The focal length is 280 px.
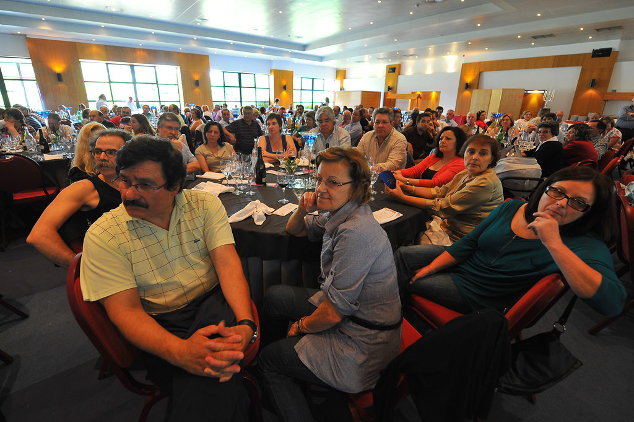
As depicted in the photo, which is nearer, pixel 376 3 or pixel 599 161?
pixel 599 161

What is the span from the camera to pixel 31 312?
2439 mm

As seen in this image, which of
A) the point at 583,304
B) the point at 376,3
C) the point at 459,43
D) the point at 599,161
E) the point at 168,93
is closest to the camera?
the point at 583,304

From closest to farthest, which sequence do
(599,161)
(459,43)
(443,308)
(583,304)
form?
(443,308) < (583,304) < (599,161) < (459,43)

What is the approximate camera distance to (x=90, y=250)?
3.77 ft

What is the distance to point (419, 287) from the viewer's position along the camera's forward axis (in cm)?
183

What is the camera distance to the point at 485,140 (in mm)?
2275

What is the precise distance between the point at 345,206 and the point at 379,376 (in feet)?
2.56

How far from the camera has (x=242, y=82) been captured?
18984mm

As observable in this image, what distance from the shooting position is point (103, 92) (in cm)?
1438

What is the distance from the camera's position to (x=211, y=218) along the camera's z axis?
4.83 feet

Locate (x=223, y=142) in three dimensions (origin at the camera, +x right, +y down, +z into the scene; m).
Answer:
(-1.33, -0.98, 4.04)

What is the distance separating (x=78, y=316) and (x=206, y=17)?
494 inches

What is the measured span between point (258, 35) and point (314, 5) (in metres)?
5.80

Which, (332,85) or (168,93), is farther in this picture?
(332,85)

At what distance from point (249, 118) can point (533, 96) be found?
1398 cm

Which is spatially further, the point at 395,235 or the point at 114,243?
the point at 395,235

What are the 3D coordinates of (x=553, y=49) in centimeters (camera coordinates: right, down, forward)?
(1028, -699, 1234)

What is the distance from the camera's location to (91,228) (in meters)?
1.20

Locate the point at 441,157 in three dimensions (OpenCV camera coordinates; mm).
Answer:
(1417, -612, 3230)

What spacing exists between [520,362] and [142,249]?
5.85ft

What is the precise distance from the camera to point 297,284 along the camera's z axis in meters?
2.06

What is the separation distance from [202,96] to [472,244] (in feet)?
59.7
